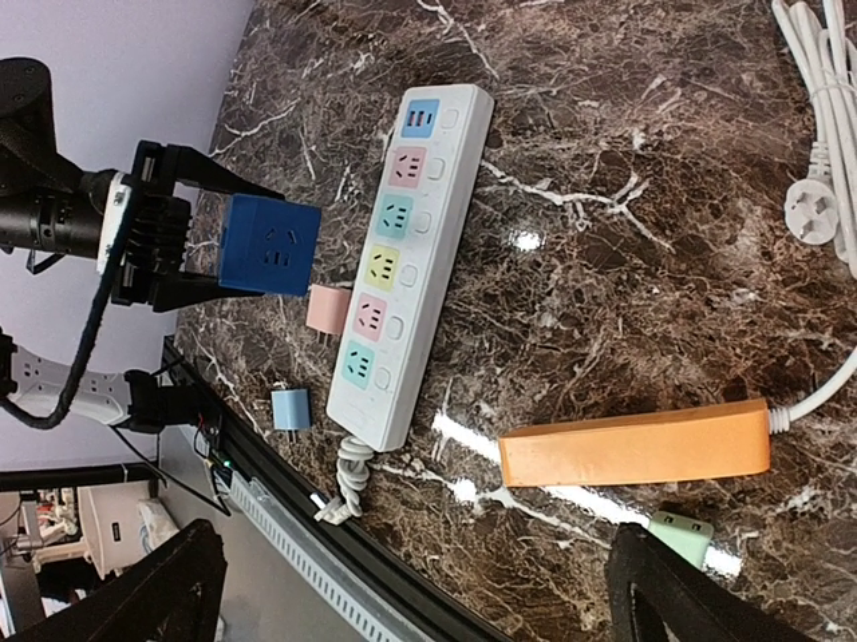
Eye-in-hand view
- Horizontally in the image, is the dark blue plug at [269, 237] on the left or the right of the power strip?
A. left
B. right
- A
- As seen in the frame, should the power strip be carried up or down to reach the dark blue plug?
A. down
B. up
- A
- Would the fingertips undershoot the level of the power strip were the gripper moved 9 inches forward along its axis?
A. Yes
B. No
- A
